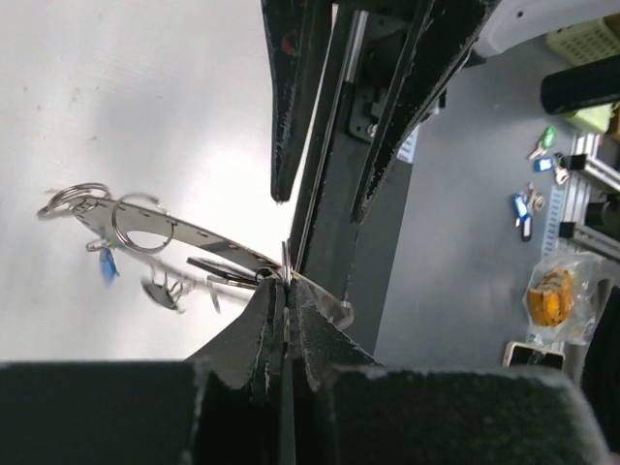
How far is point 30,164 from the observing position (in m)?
0.337

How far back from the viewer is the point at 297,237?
0.477 meters

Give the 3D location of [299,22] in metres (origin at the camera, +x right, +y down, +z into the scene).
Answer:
(-0.003, -0.058, 0.116)

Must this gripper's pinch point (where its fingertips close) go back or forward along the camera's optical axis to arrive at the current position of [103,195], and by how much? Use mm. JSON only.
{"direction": "forward", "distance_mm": 218}

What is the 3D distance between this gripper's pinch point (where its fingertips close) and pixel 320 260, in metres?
0.347

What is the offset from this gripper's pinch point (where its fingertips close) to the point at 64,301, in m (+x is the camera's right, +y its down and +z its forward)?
(-0.205, 0.040, 0.204)

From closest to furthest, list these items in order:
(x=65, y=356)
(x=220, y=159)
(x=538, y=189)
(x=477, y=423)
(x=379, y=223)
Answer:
(x=477, y=423)
(x=65, y=356)
(x=220, y=159)
(x=379, y=223)
(x=538, y=189)

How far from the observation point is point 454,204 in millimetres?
618

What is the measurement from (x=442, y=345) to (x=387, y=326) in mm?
114

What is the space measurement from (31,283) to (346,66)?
40.4cm

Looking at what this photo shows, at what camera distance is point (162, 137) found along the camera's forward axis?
1.291 feet

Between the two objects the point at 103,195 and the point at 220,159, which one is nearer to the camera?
the point at 103,195

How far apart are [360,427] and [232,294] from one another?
16.39 inches

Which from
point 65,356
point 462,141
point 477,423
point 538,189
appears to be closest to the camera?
point 477,423

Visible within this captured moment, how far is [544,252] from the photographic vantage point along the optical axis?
0.742 m

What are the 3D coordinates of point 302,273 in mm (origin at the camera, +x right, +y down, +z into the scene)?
(-9, 47, 484)

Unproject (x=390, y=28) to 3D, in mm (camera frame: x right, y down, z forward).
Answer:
(99, -250, 521)

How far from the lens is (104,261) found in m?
0.369

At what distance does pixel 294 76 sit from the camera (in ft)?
0.405

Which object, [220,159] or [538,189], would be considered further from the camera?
[538,189]

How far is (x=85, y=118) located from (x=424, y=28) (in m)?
0.339

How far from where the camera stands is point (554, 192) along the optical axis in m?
0.751

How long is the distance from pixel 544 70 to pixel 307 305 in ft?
2.579

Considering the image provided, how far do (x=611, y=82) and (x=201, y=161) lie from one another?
24.61 inches

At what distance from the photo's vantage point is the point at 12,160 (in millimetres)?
331

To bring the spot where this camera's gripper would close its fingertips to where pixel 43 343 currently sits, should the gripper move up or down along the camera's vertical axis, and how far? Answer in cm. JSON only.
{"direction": "down", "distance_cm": 7.5}

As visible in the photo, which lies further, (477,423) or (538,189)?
(538,189)
